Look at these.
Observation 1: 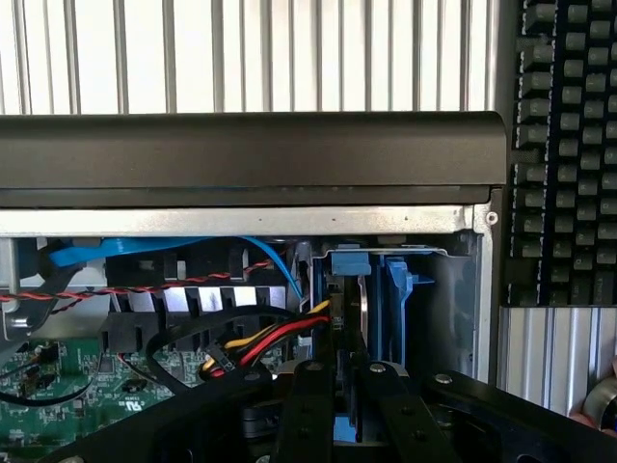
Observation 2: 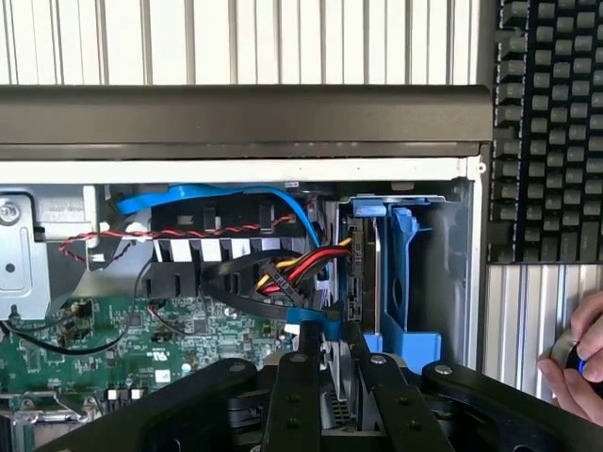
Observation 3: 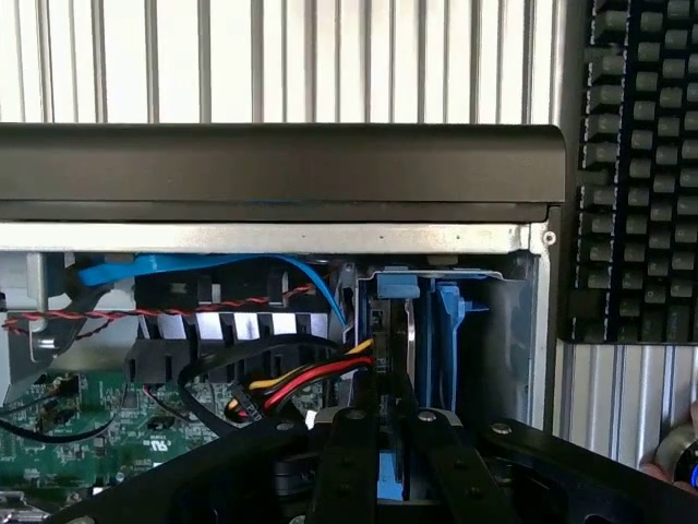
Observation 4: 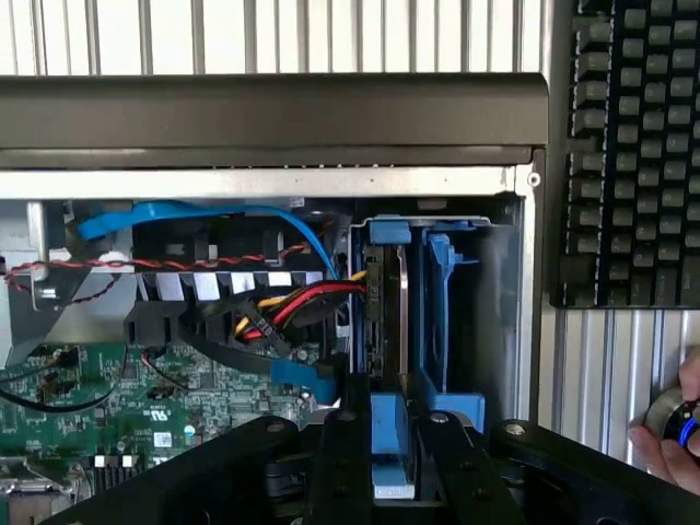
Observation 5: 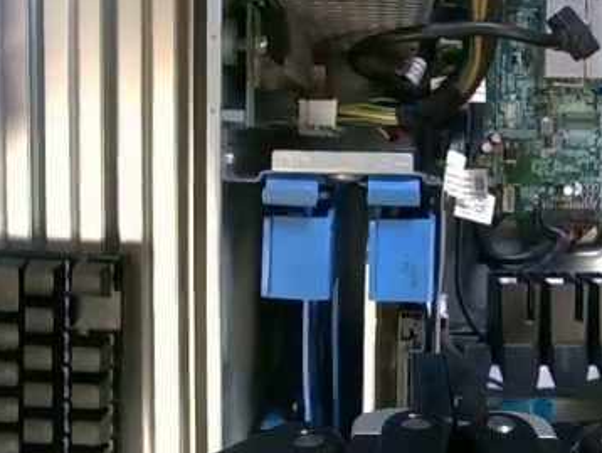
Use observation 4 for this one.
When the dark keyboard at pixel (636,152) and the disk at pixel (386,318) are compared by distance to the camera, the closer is the disk.
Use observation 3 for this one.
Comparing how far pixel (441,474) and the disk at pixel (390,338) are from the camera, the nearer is pixel (441,474).
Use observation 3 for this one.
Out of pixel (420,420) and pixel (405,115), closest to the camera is pixel (420,420).
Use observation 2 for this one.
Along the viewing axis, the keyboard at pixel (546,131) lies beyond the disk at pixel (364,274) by 122 mm.
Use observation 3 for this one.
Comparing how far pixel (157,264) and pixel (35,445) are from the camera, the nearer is pixel (157,264).
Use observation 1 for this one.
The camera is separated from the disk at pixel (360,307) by 172 mm.
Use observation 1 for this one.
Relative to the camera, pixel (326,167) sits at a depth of 144 mm.
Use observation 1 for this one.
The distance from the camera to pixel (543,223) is 287 mm.
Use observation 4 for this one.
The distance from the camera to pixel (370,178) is 162 mm.
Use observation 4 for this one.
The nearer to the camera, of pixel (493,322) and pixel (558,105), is pixel (493,322).
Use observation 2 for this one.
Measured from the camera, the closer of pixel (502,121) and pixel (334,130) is pixel (334,130).
